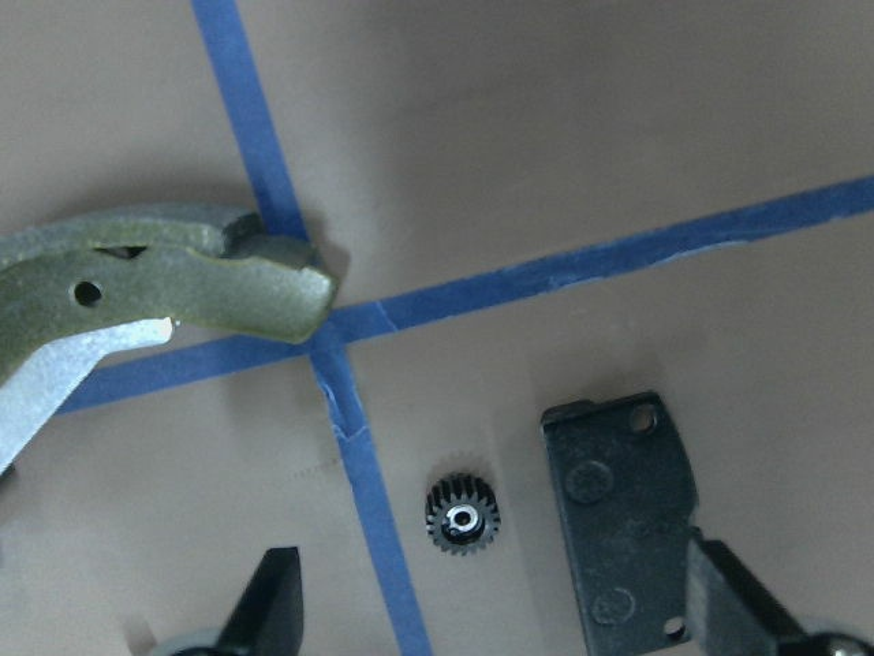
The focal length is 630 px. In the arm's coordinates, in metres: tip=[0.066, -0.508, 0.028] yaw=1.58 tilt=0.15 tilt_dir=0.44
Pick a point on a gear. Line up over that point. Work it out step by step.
Gear: at (462, 518)
Where the gripper would land: (477, 505)
Offset right in the picture: about -0.005 m
Offset up in the picture: about -0.006 m
Picture right, in the arm's axes = (cos(yaw), sin(yaw)) = (cos(1.58), sin(1.58)) = (-0.009, 1.000)
Picture up, in the arm's axes = (-sin(yaw), cos(yaw)) = (-1.000, -0.009)
Move = offset right * picture right + offset up * picture up = -0.005 * (-0.009, 1.000) + (-0.006) * (-1.000, -0.009) = (0.006, -0.005) m
New position = tip + move = (0.066, -0.508) + (0.006, -0.005) = (0.072, -0.513) m
Distance to move = sqrt(0.006^2 + (-0.005)^2) = 0.008 m
Lined up before moving (within 0.02 m)? 0.008 < 0.02, so yes
